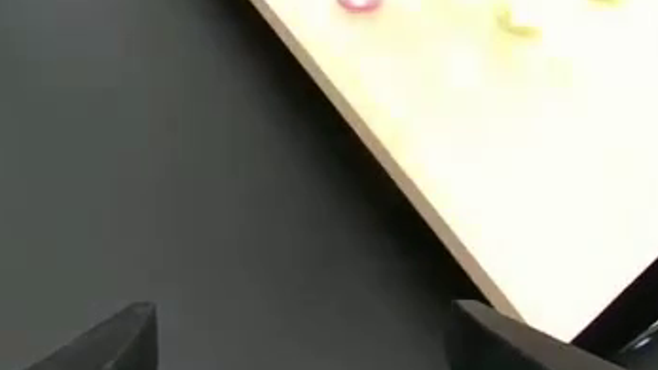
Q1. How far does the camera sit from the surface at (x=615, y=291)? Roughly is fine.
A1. 24cm from the camera.

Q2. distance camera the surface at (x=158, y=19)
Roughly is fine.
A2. It's 37cm away.

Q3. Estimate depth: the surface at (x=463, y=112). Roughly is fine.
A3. Approximately 29cm.

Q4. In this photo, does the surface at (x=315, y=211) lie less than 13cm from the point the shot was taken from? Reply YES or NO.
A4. NO.

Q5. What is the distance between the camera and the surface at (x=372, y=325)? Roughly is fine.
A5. 27cm.

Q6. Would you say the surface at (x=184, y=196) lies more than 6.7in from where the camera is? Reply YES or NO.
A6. YES.

